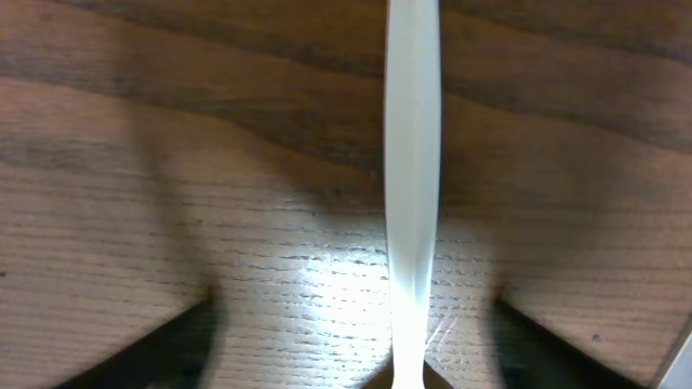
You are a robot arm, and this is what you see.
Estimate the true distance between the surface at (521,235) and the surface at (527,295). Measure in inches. ~0.8 in
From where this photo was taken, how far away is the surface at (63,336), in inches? ~4.0 in
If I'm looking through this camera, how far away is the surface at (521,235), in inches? ~3.3 in
